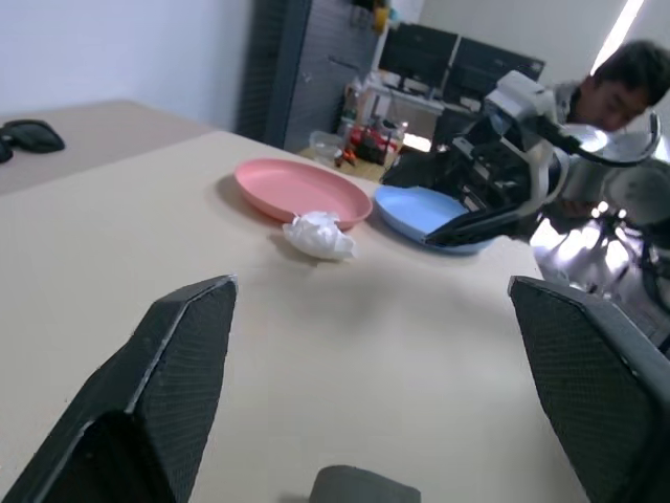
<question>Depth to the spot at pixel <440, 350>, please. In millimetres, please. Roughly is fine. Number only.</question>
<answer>358</answer>
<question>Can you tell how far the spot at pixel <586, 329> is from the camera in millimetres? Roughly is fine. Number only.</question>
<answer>71</answer>
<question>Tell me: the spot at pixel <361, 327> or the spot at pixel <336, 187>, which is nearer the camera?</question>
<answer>spot at pixel <361, 327></answer>
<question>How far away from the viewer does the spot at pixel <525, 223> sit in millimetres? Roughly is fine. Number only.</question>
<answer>318</answer>
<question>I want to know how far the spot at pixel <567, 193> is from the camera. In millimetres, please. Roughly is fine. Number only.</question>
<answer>349</answer>
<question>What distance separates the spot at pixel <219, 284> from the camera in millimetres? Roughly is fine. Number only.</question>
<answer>92</answer>
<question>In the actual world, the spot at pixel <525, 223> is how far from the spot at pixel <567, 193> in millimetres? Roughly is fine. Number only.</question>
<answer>66</answer>
